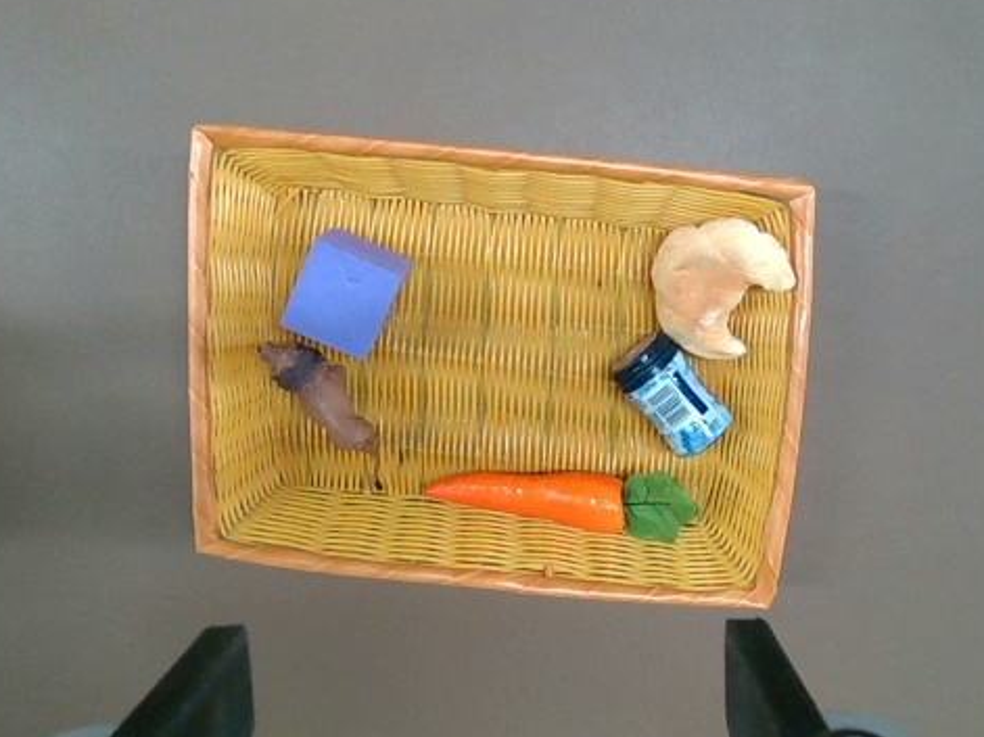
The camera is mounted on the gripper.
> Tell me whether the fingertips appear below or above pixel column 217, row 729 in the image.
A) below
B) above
B)
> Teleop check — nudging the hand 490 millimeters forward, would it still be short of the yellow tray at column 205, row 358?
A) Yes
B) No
B)
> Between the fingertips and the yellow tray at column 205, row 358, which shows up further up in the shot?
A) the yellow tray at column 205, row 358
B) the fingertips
A)
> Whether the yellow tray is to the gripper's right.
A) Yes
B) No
B)
